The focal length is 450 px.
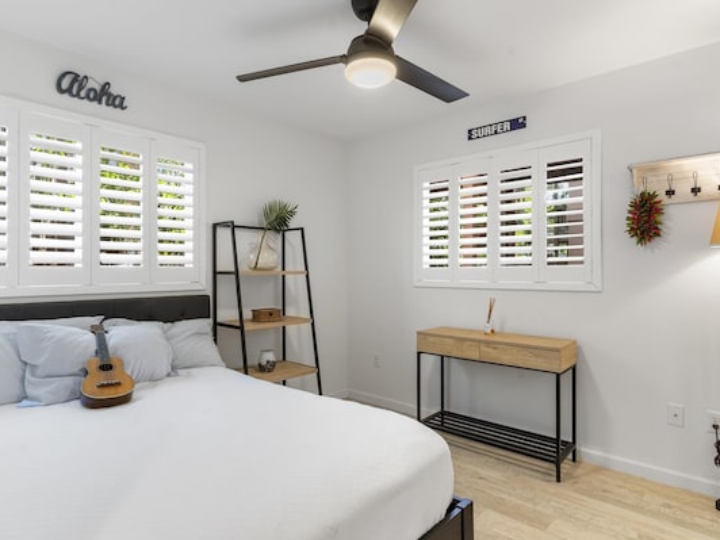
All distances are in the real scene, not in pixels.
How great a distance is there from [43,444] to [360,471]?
3.42 ft

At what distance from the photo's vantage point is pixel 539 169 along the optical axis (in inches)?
122

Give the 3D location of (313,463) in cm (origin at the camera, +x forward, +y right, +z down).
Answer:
(133, -14, 57)

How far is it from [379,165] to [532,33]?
1.90 m

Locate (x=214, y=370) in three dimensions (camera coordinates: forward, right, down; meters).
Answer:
(2.58, -0.84, 0.58)

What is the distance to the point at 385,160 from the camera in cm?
401

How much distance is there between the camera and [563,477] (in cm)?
271

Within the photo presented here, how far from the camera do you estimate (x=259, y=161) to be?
3578 mm

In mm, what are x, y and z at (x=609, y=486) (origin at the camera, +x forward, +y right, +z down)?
(2599, 1458, 1263)

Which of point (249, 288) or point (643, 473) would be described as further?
point (249, 288)

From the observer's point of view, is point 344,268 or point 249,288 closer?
point 249,288

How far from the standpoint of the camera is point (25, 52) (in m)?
2.43

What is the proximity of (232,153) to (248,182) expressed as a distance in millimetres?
241

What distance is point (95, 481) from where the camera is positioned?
120 cm

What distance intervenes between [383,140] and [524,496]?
2954 millimetres

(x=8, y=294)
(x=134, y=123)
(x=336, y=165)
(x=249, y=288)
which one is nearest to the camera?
(x=8, y=294)

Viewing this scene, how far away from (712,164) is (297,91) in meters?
2.55

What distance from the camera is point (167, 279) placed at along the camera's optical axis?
3018 millimetres

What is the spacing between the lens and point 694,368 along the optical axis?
254 cm

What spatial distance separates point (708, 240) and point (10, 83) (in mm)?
3910

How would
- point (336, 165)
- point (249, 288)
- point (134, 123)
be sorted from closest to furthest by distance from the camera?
point (134, 123), point (249, 288), point (336, 165)

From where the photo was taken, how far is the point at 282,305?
3.75 meters

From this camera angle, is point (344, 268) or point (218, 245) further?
point (344, 268)
